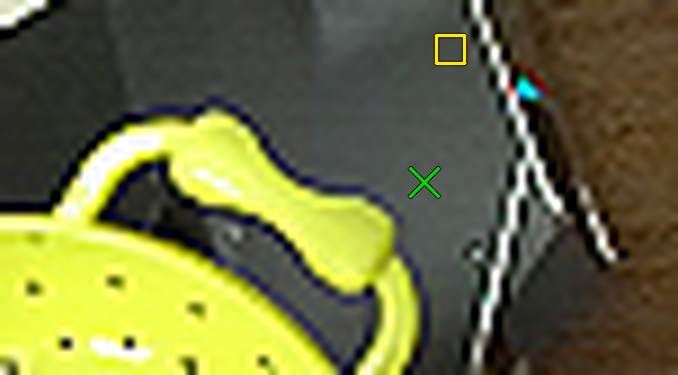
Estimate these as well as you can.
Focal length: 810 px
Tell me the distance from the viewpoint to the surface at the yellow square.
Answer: 45.8 cm
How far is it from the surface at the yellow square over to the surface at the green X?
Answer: 7.5 cm
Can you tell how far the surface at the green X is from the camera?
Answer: 45.3 cm
